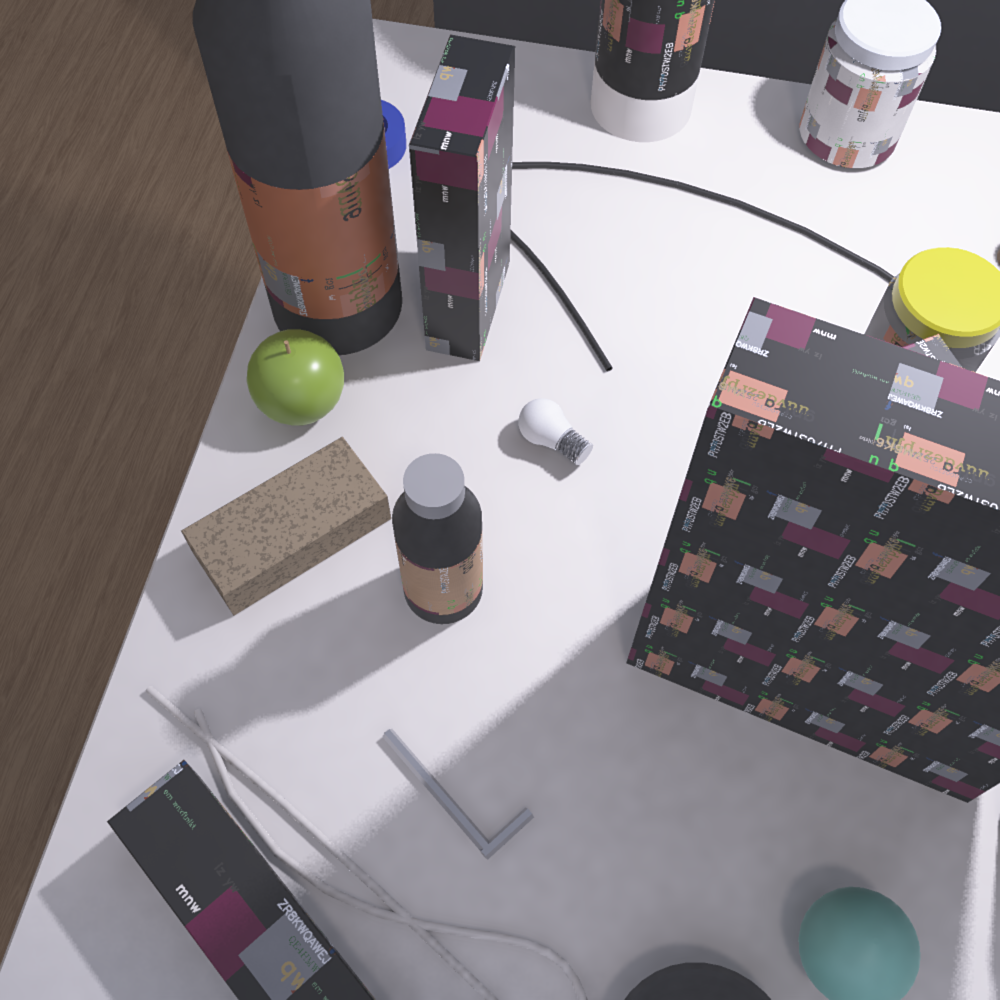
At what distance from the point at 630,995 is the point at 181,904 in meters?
0.221

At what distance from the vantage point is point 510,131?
669mm

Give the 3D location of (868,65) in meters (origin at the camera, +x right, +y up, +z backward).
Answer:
(0.242, 0.285, -0.748)

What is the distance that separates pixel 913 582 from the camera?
451 millimetres

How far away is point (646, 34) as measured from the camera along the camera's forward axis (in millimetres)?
755

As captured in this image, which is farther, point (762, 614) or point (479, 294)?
point (479, 294)

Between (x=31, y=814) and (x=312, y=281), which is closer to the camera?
(x=312, y=281)

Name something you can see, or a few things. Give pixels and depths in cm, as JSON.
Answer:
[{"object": "box", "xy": [288, 525], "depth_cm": 65.6}]

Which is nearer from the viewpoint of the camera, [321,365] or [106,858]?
[106,858]

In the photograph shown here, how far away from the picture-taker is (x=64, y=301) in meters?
1.688

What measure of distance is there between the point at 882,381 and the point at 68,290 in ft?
5.007

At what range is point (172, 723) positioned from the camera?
634 mm

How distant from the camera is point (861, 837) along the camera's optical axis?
60.9 cm

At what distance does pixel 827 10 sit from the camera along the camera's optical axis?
1109 mm

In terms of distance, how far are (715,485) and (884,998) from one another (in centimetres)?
26.9

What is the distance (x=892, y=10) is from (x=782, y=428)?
0.486 metres

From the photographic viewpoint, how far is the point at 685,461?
715mm

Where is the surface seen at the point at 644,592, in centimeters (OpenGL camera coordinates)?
(8.5, -5.5, -67.3)
